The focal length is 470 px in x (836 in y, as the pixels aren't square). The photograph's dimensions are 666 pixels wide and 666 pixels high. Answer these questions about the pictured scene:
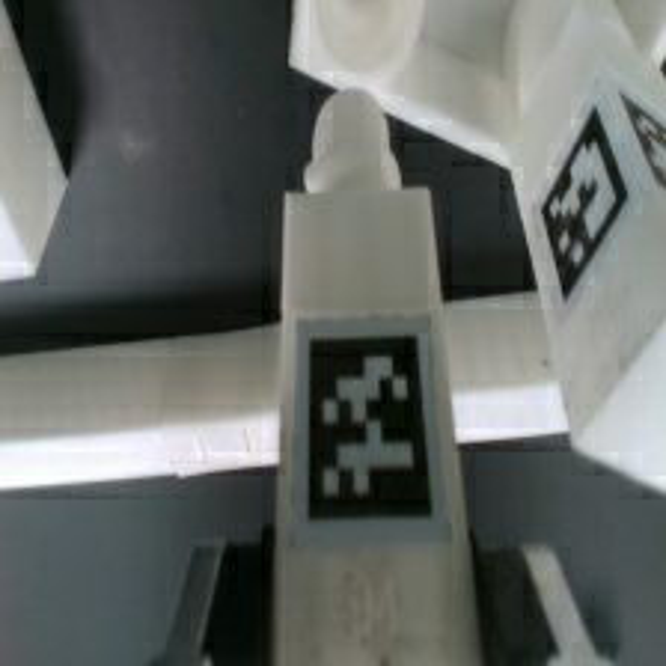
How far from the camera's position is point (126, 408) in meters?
0.21

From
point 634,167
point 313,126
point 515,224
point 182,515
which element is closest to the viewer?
point 634,167

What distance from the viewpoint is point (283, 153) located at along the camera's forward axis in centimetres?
18.2

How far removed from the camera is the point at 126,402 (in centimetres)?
21.1

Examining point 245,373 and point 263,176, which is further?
point 245,373

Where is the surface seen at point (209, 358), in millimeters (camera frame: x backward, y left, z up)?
(-217, 59, -8)

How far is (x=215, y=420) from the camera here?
20.5 centimetres

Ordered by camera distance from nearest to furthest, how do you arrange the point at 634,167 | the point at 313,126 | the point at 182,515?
the point at 634,167 → the point at 313,126 → the point at 182,515

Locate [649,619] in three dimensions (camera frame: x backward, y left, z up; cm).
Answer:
(-36.4, -24.2, -12.8)

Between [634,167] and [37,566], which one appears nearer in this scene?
[634,167]

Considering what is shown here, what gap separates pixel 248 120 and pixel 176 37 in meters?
0.03

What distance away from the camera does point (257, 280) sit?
210mm

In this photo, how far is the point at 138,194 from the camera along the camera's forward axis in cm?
18.9

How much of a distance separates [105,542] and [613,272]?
30.4 centimetres

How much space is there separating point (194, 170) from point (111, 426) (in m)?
0.08

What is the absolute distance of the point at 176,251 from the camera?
202 millimetres

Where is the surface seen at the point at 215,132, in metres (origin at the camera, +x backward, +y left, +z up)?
(-0.177, 0.046, 0.041)

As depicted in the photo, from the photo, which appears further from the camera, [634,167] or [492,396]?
[492,396]

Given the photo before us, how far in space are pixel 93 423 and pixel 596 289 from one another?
197 millimetres

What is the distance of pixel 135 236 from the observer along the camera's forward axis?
198 millimetres

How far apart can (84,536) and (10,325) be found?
0.11 meters

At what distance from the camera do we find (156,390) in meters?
0.21

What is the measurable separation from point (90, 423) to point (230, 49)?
11.5 cm
